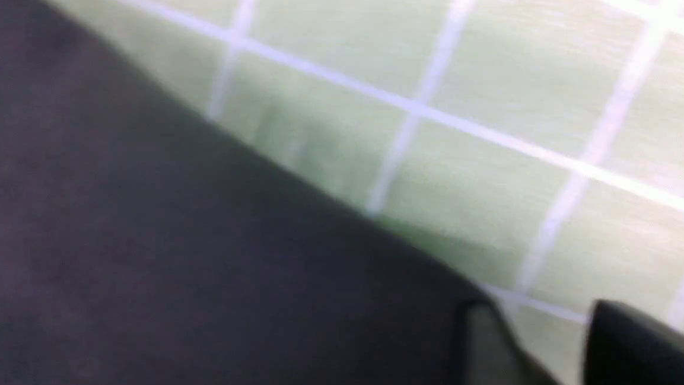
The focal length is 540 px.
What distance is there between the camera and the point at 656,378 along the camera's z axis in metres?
0.083

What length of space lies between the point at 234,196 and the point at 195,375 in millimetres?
46

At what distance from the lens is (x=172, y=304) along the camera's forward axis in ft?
0.429

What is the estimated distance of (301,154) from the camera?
5.29 inches

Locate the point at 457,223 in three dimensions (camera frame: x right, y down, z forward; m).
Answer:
(0.030, 0.008, 0.140)

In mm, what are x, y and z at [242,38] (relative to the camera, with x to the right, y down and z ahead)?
(-23, -36, 127)

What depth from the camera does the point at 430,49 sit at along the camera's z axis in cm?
12.9

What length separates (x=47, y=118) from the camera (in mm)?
121

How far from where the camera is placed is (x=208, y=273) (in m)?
0.130

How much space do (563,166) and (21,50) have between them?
13.0 cm

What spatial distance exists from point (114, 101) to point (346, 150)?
5.4cm

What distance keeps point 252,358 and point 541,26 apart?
0.107m

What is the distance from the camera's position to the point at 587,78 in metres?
0.131

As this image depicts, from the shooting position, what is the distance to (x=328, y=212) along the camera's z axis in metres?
0.133

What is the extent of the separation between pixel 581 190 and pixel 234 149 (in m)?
0.088

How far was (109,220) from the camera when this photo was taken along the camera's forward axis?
12.6cm

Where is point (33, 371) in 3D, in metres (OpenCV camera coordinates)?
(-0.075, 0.044, 0.131)

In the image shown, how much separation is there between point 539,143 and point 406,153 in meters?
0.033
